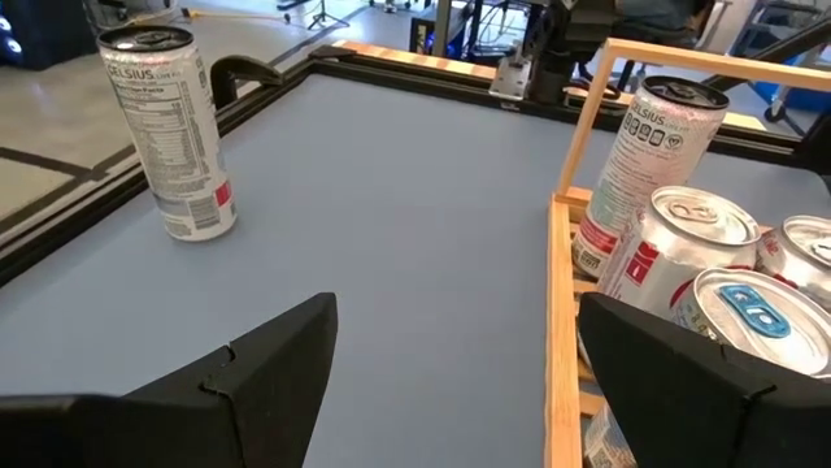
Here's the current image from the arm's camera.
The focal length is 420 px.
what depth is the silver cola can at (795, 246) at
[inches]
8.4 inches.
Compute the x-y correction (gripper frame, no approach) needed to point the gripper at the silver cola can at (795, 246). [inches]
Right: 7.2 inches / down: 0.9 inches.
